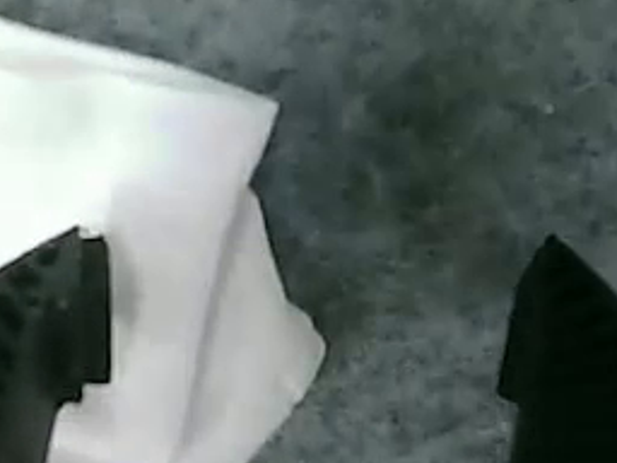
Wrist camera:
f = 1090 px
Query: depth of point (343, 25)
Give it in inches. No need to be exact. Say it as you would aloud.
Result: Five inches.
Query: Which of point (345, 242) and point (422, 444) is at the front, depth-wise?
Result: Point (345, 242).
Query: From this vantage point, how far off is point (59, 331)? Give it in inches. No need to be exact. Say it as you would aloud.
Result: Five inches.
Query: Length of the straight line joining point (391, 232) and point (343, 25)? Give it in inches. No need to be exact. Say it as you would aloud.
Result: One inch.
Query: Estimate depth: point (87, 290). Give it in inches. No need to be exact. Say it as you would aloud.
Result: Five inches.
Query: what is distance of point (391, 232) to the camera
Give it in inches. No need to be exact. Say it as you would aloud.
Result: Five inches.
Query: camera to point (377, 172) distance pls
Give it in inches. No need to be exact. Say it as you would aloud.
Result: Five inches.
